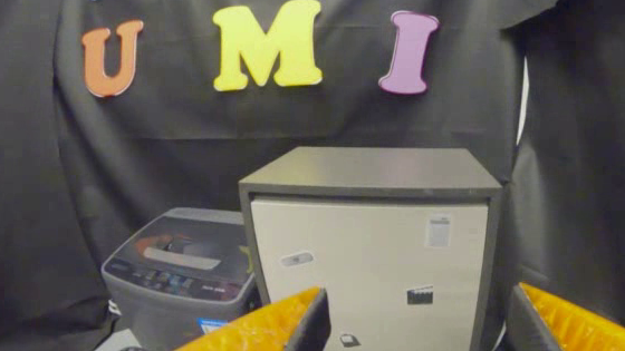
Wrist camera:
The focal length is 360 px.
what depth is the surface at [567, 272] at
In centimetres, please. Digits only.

76.1

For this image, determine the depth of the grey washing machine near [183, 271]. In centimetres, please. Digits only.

72.6

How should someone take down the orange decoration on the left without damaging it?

Hold it by its edges and ease it gently away from the black cloth behind it.

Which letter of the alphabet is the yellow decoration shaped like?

The yellow decoration is shaped like the letter M.

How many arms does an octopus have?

An octopus has eight arms.

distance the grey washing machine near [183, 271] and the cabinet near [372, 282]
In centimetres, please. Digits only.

42.0

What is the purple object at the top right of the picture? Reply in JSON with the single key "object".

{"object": "letter I"}

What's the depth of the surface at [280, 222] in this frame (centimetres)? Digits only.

55.5

